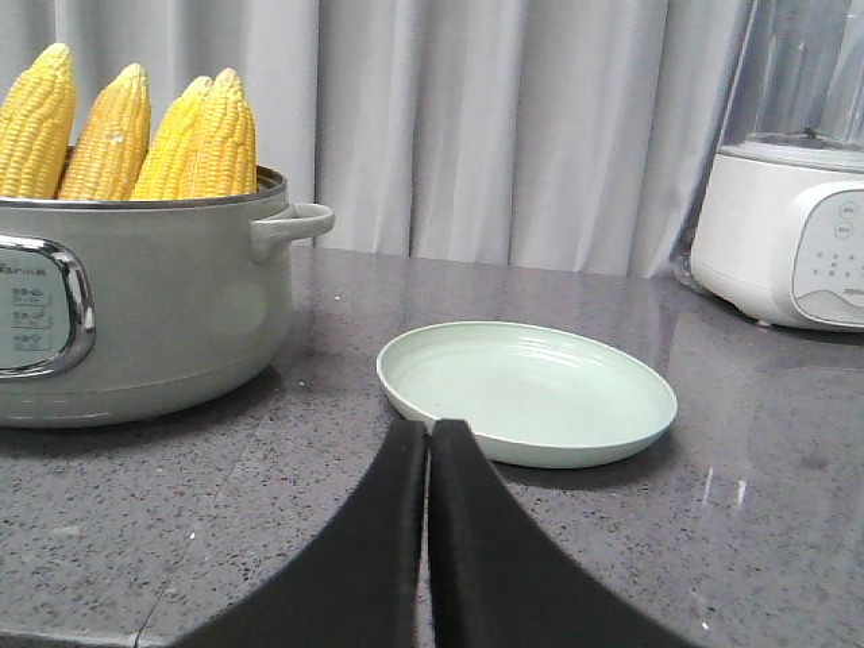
approach-axis distance from fingertips to the corn seen at column 110, row 151 (cm): 38.8
the corn seen at column 110, row 151 lateral offset relative to the gripper (cm; use signs: + is left): +22.5
gripper advance to level with the pot seen at column 142, row 309 (cm): 22.8
the pot seen at column 142, row 309 horizontal side vs hand: left
the cream plate seen at column 547, row 397 horizontal side vs hand: right
